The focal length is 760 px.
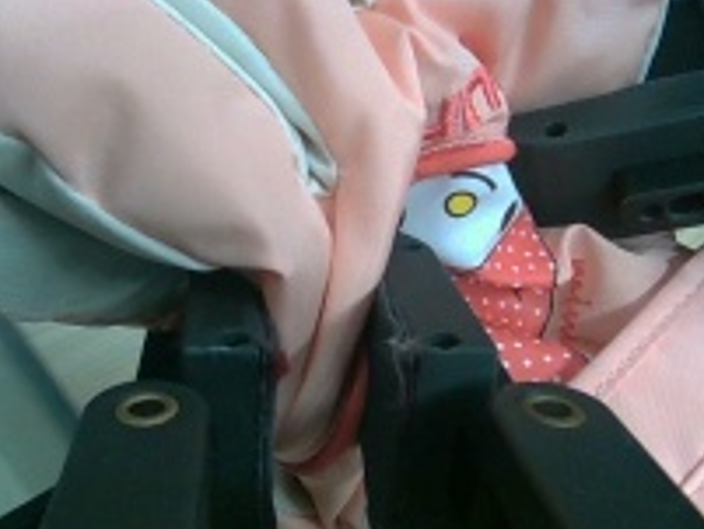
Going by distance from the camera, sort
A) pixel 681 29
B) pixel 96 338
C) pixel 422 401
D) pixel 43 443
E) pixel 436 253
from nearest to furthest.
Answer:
1. pixel 422 401
2. pixel 436 253
3. pixel 681 29
4. pixel 43 443
5. pixel 96 338

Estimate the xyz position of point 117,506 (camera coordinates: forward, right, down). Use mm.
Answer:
(55, -18, 18)

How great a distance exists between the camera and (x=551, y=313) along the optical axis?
0.334ft

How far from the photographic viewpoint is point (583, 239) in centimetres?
10.2

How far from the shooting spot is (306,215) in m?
0.085

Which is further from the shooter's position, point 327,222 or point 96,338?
point 96,338

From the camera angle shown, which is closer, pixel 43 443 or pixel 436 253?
pixel 436 253

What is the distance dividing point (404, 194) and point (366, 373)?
0.021m

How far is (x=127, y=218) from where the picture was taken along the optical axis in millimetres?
76

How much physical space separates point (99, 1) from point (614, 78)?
71 millimetres

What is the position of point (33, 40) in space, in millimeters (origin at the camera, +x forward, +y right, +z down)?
(66, -29, -21)

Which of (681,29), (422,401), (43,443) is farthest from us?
(43,443)

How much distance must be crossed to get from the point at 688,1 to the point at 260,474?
0.342 feet

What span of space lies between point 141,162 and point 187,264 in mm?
14

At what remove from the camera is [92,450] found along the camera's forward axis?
0.060 m

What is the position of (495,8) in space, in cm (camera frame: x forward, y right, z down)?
(9.5, 1.7, -3.1)

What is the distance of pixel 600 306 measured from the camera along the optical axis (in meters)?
0.102

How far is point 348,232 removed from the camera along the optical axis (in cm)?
8.9

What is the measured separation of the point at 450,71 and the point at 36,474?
0.229m

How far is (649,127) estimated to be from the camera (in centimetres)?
9.6

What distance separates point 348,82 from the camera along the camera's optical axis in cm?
8.4

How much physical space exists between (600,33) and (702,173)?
0.022 meters

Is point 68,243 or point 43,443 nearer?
point 68,243
